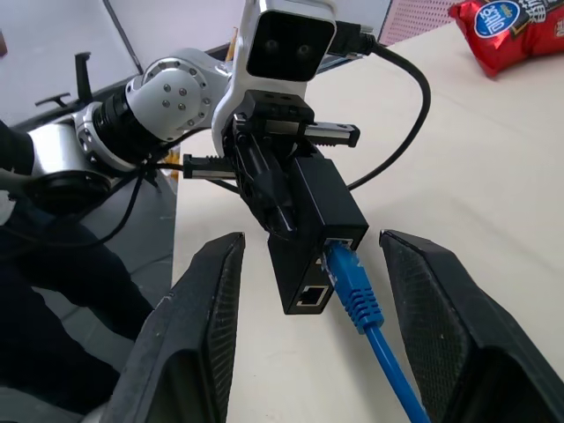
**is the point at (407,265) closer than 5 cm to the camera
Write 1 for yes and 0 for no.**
0

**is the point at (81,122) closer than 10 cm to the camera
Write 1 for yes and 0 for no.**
0

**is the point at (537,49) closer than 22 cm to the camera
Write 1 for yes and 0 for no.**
0

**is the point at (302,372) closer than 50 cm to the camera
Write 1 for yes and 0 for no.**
1

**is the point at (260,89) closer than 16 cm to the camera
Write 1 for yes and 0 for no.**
0

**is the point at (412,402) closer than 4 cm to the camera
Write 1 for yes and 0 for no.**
0

